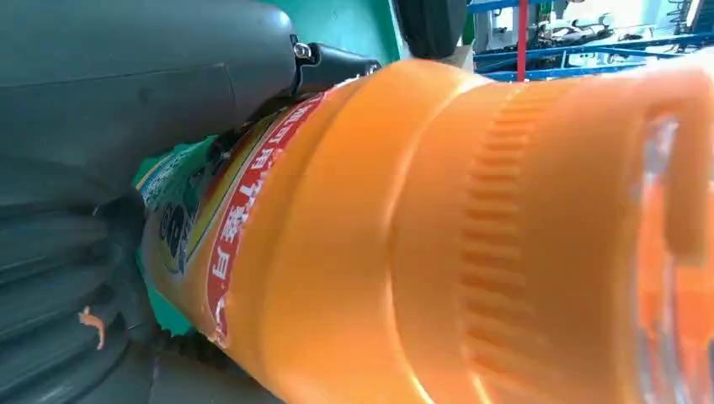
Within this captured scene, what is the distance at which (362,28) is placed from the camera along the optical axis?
65.5 cm

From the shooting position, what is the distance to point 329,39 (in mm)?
567

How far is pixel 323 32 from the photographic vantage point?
553 mm

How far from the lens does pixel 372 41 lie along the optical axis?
695mm

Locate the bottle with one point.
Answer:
(380,236)
